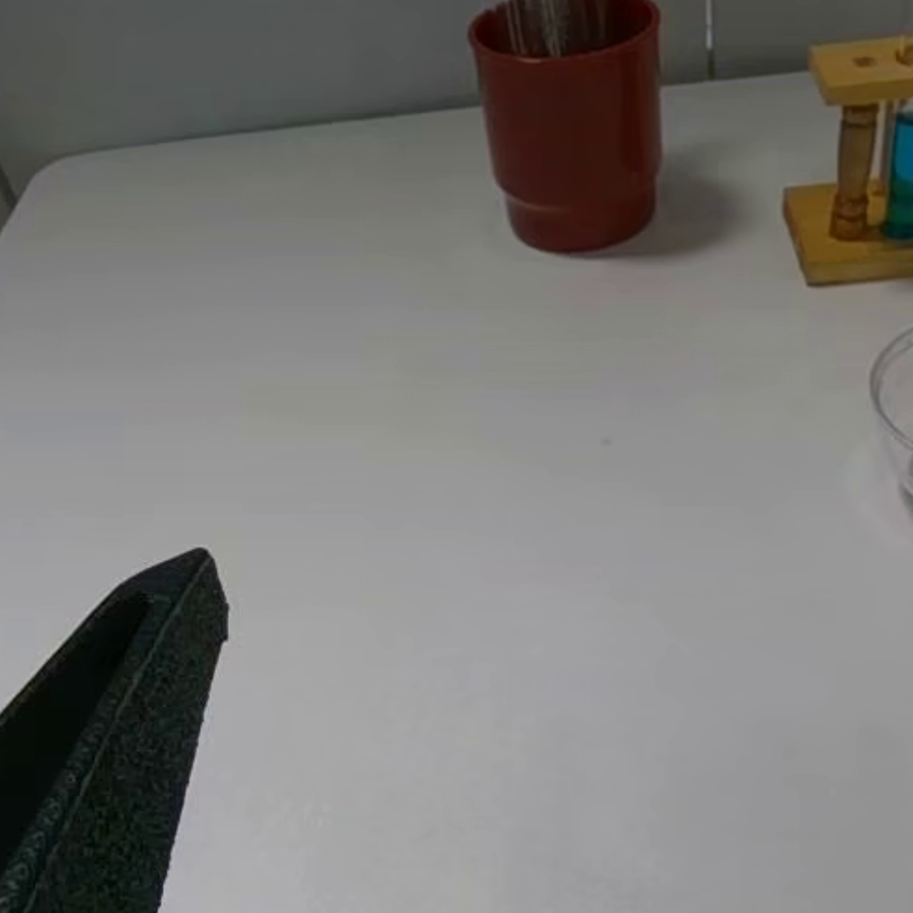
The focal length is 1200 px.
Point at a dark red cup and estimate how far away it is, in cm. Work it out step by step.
Pixel: (570, 106)
Edge pixels: (489, 137), (657, 105)
Apparent span = √((657 - 489)² + (137 - 105)²) = 171 px
Real span ≈ 7.3 cm
Distance from the camera = focal length × real span / apparent span = 1200 × 7.3 / 171 = 51.2 cm
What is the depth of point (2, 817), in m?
0.09
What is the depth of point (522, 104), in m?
0.49
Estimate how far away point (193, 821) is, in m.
0.34
